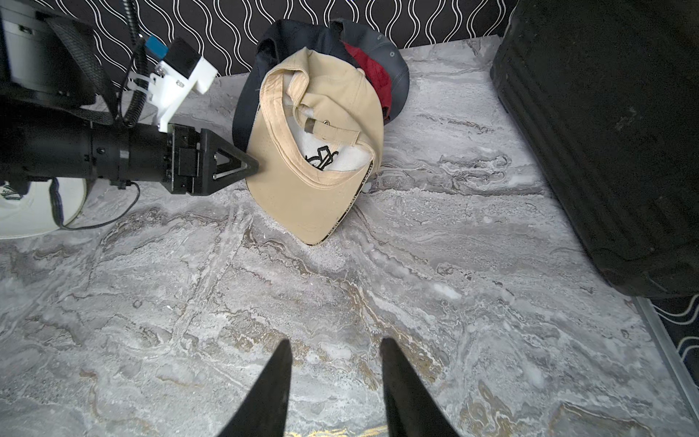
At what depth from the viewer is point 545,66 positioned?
0.897 ft

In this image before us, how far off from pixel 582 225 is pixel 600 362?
0.14 m

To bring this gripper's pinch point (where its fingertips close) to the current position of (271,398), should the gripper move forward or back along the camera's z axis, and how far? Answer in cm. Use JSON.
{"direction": "back", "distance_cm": 2.9}

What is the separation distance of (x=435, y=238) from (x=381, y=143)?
14.6cm

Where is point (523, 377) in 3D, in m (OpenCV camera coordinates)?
(0.203, 0.168, 0.268)

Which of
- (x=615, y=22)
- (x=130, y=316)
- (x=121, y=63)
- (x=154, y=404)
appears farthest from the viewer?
(x=121, y=63)

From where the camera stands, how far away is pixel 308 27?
0.37 m

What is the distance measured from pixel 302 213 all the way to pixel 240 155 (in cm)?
10.9

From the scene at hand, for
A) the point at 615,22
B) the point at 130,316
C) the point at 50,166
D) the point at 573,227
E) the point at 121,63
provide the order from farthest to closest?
the point at 121,63, the point at 130,316, the point at 573,227, the point at 50,166, the point at 615,22

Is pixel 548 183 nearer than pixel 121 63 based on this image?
Yes

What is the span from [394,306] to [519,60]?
34.1cm

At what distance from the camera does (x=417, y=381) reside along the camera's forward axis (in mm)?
71

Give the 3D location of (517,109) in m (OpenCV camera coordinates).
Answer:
(0.251, -0.137, 0.343)

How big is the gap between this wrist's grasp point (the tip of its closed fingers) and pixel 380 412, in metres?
0.24

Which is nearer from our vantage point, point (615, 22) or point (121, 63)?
point (615, 22)

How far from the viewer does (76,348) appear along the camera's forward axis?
33.8cm

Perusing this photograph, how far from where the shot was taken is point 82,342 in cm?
34.1

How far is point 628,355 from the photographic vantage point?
0.27 m

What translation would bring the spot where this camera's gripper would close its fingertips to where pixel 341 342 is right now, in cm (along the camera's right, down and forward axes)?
(0.3, 9.9, 20.8)

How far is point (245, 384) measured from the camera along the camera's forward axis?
296 mm

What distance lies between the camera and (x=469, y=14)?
48.1 cm

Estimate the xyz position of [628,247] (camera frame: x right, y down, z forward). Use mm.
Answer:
(300, 33, 252)

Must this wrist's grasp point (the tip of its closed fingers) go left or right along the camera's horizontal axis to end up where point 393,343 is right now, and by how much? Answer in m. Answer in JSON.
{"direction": "right", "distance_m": 0.020}

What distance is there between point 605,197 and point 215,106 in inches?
25.03

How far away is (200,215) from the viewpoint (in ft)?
1.33

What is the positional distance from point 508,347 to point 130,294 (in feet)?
1.68

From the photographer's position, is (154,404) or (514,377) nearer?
(514,377)
